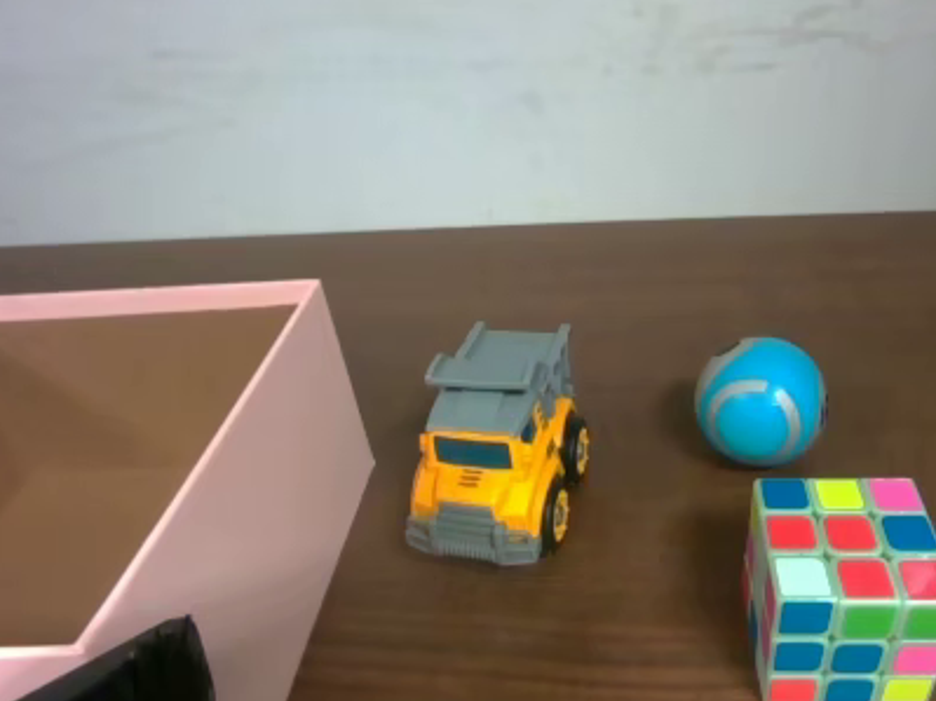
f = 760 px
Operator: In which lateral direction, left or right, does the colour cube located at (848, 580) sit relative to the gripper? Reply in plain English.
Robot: That's right.
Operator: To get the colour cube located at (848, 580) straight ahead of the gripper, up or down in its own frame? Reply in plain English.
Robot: Go down.
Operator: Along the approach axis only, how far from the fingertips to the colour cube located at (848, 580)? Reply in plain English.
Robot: Around 0.117 meters forward.
